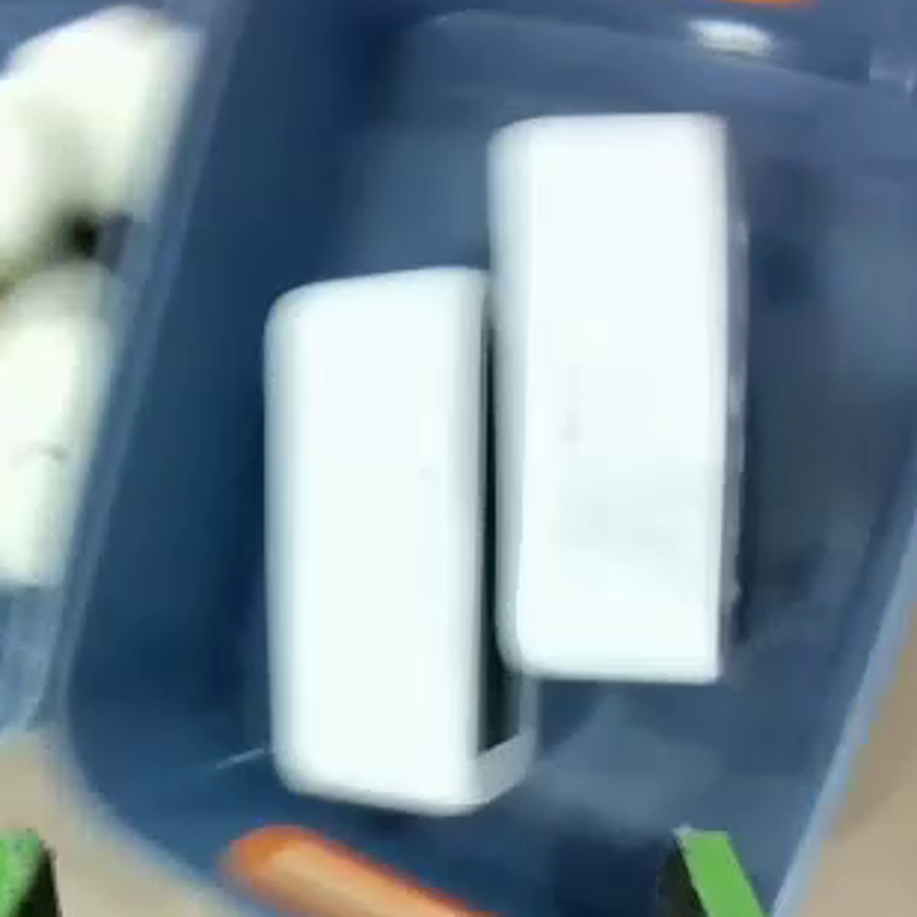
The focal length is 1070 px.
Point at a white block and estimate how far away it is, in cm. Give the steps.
Position in the image: (609, 206)
Edge pixels: (501, 402), (738, 397)
Apparent size = sqrt((738 - 501)^2 + (402 - 397)^2) = 237 px
True size ≈ 5.6 cm
Distance from the camera = focal length * true size / apparent size = 1070 * 5.6 / 237 = 25.3 cm
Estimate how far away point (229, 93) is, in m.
0.27
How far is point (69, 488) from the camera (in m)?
0.29
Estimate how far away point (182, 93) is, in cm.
26.8
